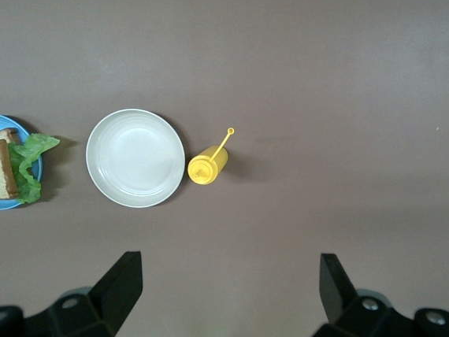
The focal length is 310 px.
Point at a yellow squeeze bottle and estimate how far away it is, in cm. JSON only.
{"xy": [205, 167], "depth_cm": 46.6}
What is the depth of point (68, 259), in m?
0.66
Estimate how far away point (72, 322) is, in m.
0.10
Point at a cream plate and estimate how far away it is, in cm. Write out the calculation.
Pixel: (135, 161)
Endpoints: (135, 109), (135, 207)
Size in pixels = 207 - 109 = 98 px
True size: about 19.8 cm
Depth = focal length * true size / size in pixels = 310 * 19.8 / 98 = 62.6 cm
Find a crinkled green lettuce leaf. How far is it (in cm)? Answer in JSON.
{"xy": [25, 153], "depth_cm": 59.6}
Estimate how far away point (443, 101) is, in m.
0.58
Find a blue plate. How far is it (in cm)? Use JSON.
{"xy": [5, 122], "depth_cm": 61.0}
